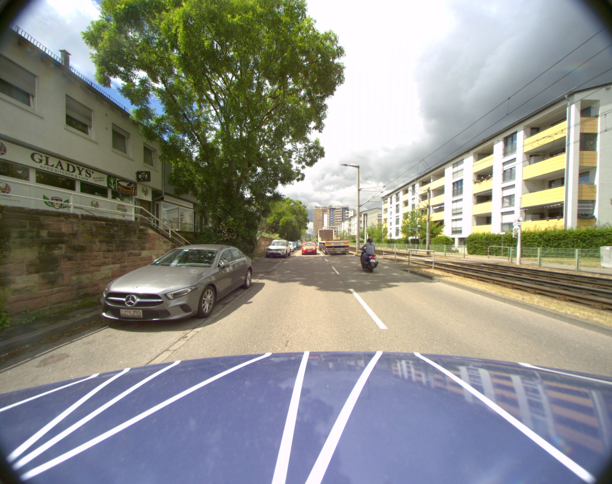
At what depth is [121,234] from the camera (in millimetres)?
5445

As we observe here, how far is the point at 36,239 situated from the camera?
12.4 ft

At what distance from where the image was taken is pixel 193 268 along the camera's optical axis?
19.7ft

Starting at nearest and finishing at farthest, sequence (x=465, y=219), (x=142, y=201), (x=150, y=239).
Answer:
1. (x=150, y=239)
2. (x=142, y=201)
3. (x=465, y=219)

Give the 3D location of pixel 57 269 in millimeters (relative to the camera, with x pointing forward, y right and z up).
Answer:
(4061, -4730, -474)

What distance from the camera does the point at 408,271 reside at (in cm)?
973

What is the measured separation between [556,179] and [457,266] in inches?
696

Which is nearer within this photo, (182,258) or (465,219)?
(182,258)

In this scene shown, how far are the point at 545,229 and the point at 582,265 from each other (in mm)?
5919

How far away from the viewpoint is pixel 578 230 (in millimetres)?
14484

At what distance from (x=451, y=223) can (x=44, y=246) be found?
38.7m

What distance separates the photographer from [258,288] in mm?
7555

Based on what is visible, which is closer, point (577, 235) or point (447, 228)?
point (577, 235)

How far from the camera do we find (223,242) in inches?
471

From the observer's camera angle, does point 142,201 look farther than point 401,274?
Yes

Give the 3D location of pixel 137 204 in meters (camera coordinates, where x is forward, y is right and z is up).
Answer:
(13.31, -10.49, 2.48)

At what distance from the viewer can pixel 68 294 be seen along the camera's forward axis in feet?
14.1

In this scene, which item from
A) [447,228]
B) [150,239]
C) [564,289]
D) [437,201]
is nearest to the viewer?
[150,239]

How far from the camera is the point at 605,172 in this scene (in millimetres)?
17460

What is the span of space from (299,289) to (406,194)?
46.9 meters

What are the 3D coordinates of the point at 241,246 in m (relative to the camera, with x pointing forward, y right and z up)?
(12.33, -3.75, -0.09)

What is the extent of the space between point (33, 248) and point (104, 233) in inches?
51.3

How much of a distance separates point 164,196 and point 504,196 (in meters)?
32.7
